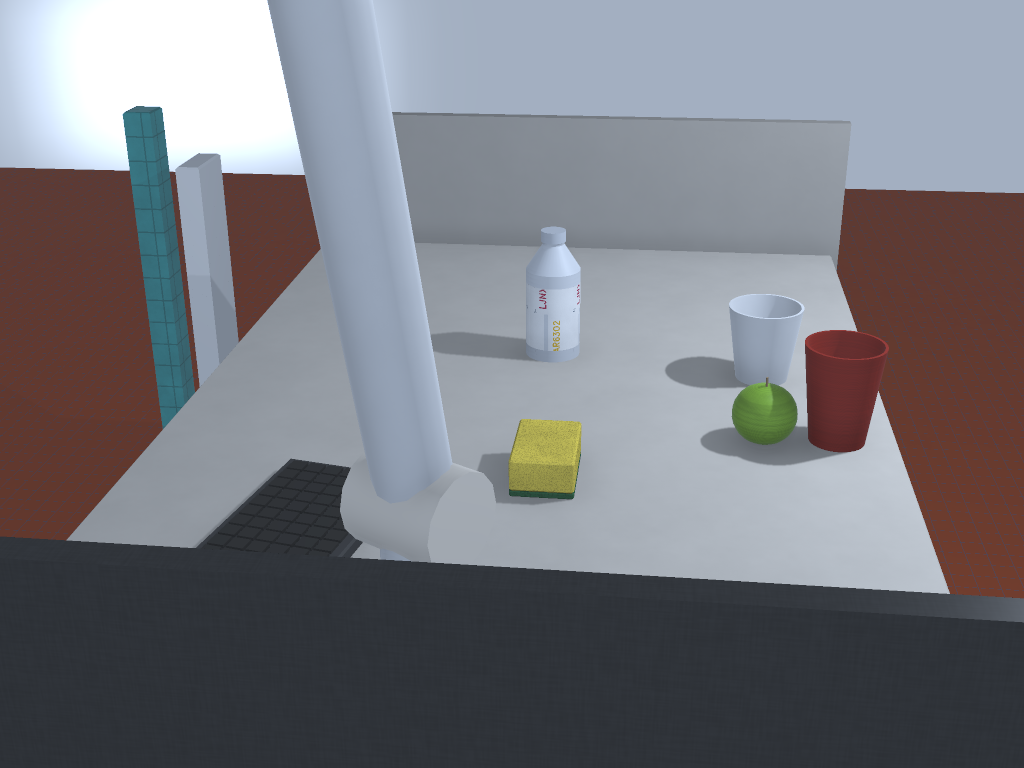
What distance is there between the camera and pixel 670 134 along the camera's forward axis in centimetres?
187.8

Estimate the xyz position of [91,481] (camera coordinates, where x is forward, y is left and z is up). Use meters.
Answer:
(3.167, 1.053, -0.244)

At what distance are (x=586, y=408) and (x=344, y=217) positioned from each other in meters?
0.676

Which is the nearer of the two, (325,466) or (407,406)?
(407,406)

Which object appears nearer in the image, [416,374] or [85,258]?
[416,374]

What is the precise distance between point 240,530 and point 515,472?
0.263 m

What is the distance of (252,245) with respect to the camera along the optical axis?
4.990 meters

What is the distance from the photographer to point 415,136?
192.7cm

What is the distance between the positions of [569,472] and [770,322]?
35.3 centimetres

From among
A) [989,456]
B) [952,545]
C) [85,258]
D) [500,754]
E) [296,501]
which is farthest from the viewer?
[85,258]

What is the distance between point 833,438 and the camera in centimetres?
130.4

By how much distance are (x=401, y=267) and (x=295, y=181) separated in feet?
17.282

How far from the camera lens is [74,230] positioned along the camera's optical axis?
5.195 m

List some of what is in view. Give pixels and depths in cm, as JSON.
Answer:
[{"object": "cup", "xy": [764, 336], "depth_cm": 143.2}, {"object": "bottle", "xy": [553, 300], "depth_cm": 150.7}]

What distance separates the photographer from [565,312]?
1.516m

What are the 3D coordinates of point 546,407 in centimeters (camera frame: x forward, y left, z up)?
(141.7, -3.9, -2.6)

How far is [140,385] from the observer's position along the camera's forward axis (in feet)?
12.207

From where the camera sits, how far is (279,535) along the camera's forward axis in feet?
3.711
